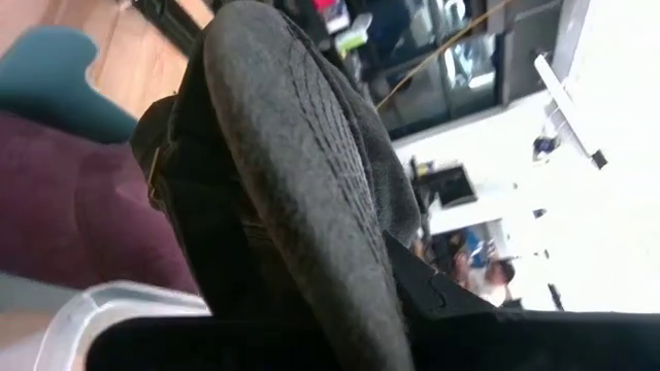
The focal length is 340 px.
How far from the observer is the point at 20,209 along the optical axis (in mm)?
221

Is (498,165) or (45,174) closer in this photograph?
(45,174)

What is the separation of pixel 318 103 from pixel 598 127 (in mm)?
3961

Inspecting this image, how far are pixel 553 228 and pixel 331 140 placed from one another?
458.0 centimetres

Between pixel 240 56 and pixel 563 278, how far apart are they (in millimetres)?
4730

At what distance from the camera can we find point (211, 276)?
3.44 inches

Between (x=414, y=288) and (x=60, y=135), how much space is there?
316 millimetres

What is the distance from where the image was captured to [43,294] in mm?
252

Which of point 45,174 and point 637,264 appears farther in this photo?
point 637,264

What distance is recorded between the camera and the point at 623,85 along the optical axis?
109.11 inches

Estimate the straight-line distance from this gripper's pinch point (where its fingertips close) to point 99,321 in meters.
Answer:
0.153

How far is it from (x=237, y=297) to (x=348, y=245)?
0.043 meters

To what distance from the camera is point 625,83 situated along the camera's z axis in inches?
108.36

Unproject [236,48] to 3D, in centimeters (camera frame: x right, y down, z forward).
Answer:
(-2.0, -2.8, 6.8)

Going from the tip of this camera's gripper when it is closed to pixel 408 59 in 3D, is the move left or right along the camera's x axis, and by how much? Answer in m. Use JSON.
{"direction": "right", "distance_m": 0.789}

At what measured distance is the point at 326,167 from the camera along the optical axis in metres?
0.068

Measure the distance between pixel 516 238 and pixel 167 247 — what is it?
460.3 centimetres

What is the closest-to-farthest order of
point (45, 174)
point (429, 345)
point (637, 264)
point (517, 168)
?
point (429, 345), point (45, 174), point (637, 264), point (517, 168)

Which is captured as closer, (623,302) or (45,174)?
(45,174)

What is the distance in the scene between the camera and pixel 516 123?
4.126 meters

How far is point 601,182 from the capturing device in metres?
3.220

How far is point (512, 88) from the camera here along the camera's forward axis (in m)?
3.848

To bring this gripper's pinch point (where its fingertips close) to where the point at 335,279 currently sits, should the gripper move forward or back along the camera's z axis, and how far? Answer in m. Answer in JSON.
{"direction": "back", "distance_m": 0.051}

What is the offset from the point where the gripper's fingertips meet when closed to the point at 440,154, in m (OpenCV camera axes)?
(1.433, -0.457, 4.451)

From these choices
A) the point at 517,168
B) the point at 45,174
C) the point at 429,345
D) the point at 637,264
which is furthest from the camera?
the point at 517,168

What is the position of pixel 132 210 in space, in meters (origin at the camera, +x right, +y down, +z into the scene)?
(-0.156, 0.019, 0.256)

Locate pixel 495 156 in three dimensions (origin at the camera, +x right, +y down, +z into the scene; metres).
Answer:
(2.051, -0.385, 4.258)
